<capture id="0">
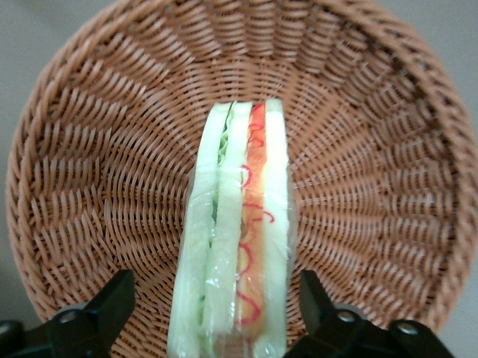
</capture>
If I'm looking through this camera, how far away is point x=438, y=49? 219 mm.
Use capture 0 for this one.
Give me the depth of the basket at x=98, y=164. 214 mm.
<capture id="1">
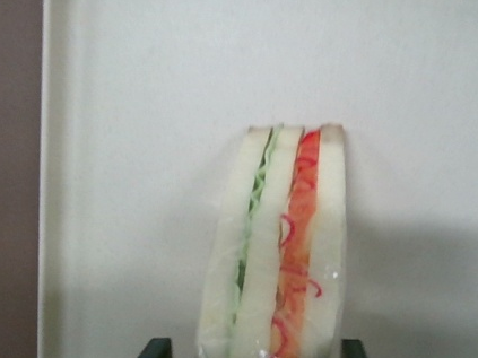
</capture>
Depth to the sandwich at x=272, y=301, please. 145 mm.
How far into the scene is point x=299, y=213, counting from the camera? 166 mm.
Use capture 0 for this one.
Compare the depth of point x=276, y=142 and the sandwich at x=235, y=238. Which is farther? Point x=276, y=142.
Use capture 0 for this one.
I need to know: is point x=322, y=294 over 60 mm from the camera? Yes.
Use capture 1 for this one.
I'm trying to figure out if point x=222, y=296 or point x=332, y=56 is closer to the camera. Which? Point x=222, y=296.
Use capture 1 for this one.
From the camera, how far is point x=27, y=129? 243 mm.
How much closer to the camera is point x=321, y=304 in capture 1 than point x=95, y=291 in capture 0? 68 mm.
